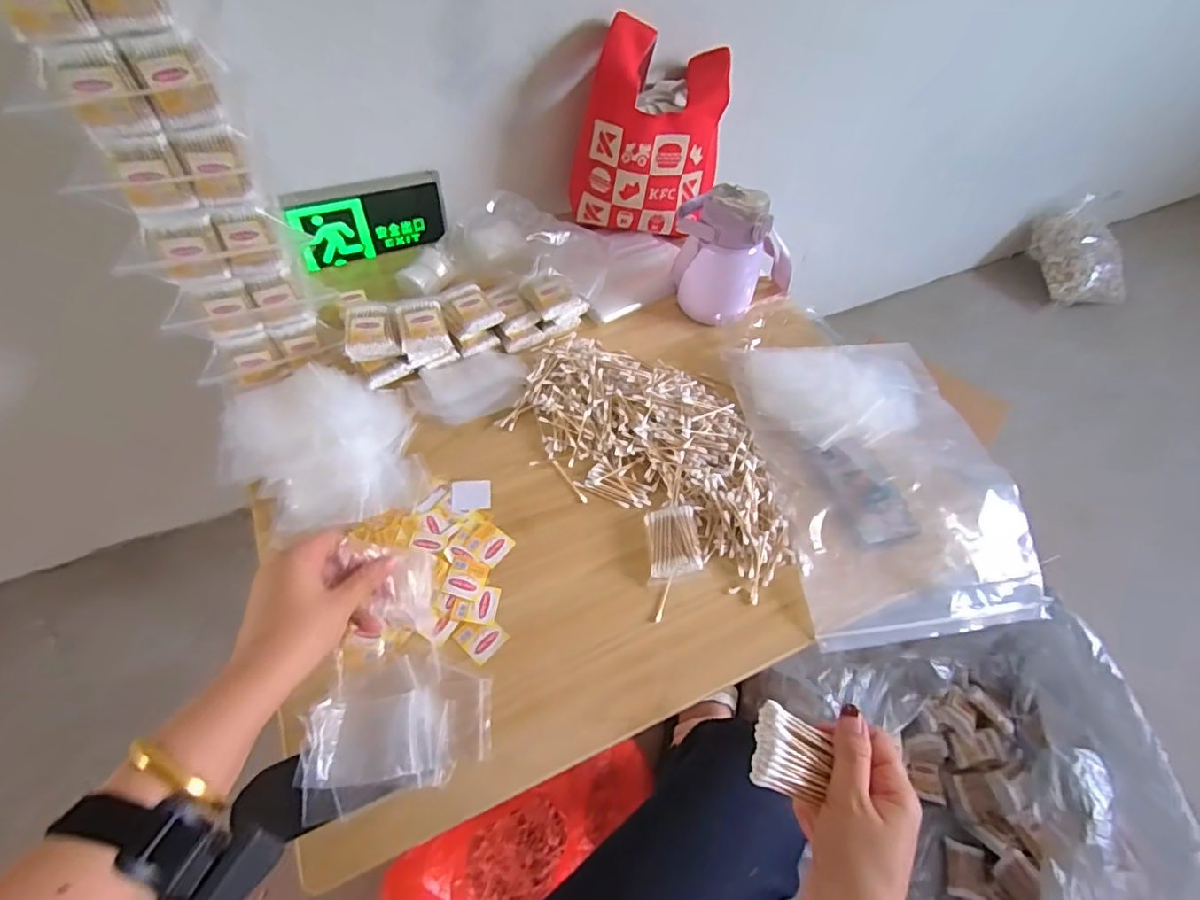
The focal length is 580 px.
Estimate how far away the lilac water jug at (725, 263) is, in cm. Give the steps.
Edges: (728, 183), (728, 322)
Real size ≈ 18.7 cm
Size in the image = 322 − 183 = 139 px
Distance = focal length × real size ÷ size in the image = 580 × 18.7 ÷ 139 = 78.0 cm
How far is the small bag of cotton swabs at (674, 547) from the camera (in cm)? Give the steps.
Edges: (665, 506), (678, 577)
Real size ≈ 7.7 cm
Size in the image = √((678 − 665)² + (577 − 506)²) = 72 px
Distance = focal length × real size ÷ size in the image = 580 × 7.7 ÷ 72 = 62.0 cm
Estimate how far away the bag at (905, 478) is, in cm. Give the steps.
Edges: (845, 345), (941, 636)
Real size ≈ 37.1 cm
Size in the image = √((941 − 845)² + (636 − 345)²) = 306 px
Distance = focal length × real size ÷ size in the image = 580 × 37.1 ÷ 306 = 70.3 cm
